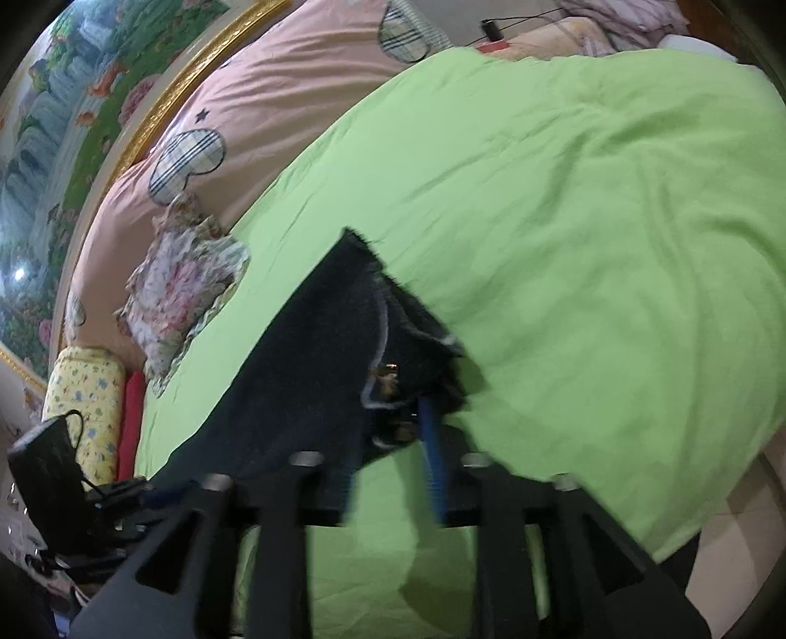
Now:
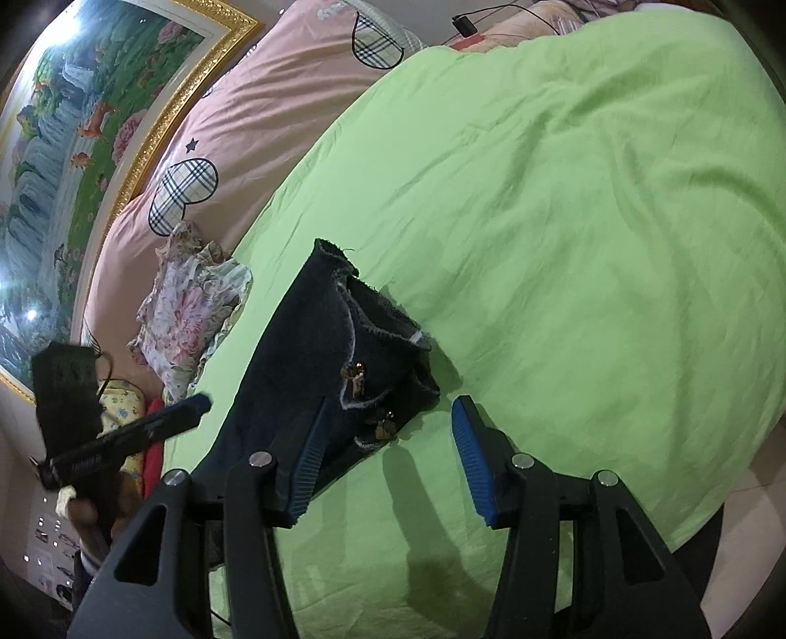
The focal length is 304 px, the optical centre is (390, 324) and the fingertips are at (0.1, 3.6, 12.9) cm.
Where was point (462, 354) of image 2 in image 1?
[491, 361]
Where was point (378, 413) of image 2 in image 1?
[403, 414]
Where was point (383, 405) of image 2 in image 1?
[411, 406]
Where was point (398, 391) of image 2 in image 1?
[426, 394]
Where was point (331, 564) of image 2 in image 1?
[338, 562]
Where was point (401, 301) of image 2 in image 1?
[426, 301]
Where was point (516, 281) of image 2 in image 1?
[551, 296]
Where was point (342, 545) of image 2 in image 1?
[351, 545]
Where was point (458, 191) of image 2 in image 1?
[490, 198]
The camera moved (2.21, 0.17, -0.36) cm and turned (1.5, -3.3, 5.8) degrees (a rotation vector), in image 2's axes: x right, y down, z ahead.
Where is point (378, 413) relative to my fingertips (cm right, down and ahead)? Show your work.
Match in image 1: (403, 414)
Lens distortion: small
Corrected for the turn = (403, 414) rotated by (-1.5, 3.3, -5.8) degrees = (430, 420)
Disparity in x = 430 - 378 = 52 px
Pixels from centre = 430 - 390 = 40 px
Depth = (focal length * move right - pixels from centre * move ahead) / disparity = (304 * 2.21 - 40 * (-0.36)) / 52 = (671.84 - (-14.4)) / 52 = 686.24 / 52 = 13.2 cm
Right of the camera = (x - centre x) * depth / focal length = (378 - 390) * 13.2 / 304 = -0.5 cm
Down from the camera = (y - centre y) * depth / focal length = (413 - 324) * 13.2 / 304 = 3.9 cm
Offset = (right, down, depth) - fingertips = (-0.5, 3.9, 13.2) - (0.1, 3.6, 12.9) = (-0.6, 0.3, 0.3) cm
Between the fingers? yes
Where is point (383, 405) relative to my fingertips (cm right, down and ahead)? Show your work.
Match in image 1: (411, 406)
Lens distortion: small
Corrected for the turn = (411, 406) rotated by (-1.5, 3.3, -5.8) degrees = (438, 412)
Disparity in x = 438 - 383 = 55 px
Pixels from centre = 438 - 390 = 48 px
Depth = (focal length * move right - pixels from centre * move ahead) / disparity = (304 * 2.21 - 48 * (-0.36)) / 55 = (671.84 - (-17.28)) / 55 = 689.12 / 55 = 12.5 cm
Right of the camera = (x - centre x) * depth / focal length = (383 - 390) * 12.5 / 304 = -0.3 cm
Down from the camera = (y - centre y) * depth / focal length = (405 - 324) * 12.5 / 304 = 3.3 cm
Offset = (right, down, depth) - fingertips = (-0.3, 3.3, 12.5) - (0.1, 3.6, 12.9) = (-0.4, -0.3, -0.4) cm
Between the fingers? yes
